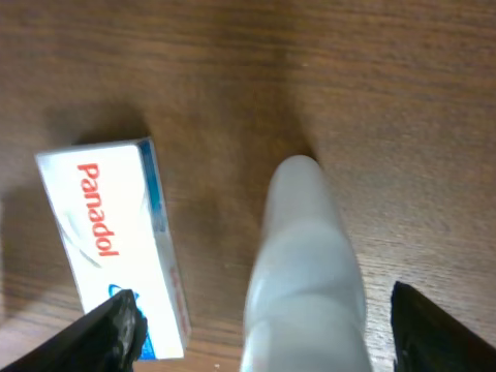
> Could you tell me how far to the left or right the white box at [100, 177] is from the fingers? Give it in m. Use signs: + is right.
-0.070
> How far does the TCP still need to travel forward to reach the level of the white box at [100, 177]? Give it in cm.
7.1
